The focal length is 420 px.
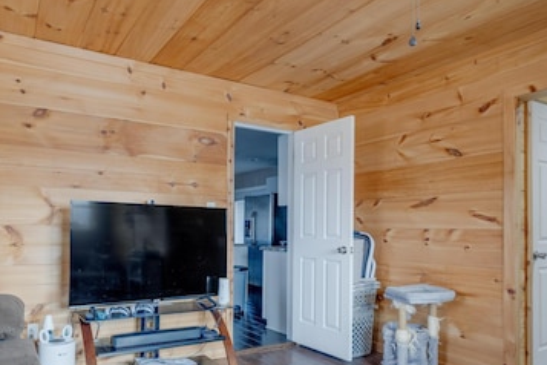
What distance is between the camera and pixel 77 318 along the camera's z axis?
2.79 m

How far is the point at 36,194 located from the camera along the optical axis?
2813 millimetres

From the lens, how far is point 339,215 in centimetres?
365

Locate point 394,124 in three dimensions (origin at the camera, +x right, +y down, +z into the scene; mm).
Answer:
(1049, -484, 3950)

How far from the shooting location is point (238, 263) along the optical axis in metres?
6.74

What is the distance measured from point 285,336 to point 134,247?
2.09 metres

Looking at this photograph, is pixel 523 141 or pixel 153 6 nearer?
pixel 153 6

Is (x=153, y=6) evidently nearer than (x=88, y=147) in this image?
Yes

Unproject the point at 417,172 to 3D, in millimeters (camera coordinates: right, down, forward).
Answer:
(1186, -61, 3712)

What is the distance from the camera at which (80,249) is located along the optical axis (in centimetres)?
261

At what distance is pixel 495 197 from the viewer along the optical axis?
3182 millimetres

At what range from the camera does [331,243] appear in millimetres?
3673

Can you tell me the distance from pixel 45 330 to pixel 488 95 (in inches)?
136

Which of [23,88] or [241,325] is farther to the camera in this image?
[241,325]

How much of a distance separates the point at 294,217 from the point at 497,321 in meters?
1.84

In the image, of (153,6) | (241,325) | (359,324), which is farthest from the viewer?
(241,325)

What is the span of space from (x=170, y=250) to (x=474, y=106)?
8.17 ft

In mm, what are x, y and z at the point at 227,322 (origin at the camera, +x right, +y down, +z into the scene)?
(-399, 1205, 3491)

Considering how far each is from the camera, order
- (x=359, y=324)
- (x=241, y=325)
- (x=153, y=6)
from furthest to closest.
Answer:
(x=241, y=325) → (x=359, y=324) → (x=153, y=6)

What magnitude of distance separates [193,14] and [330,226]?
6.59 feet

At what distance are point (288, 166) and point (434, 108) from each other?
1.43 metres

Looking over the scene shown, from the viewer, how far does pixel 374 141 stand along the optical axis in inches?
162

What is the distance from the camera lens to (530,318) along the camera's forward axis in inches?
122
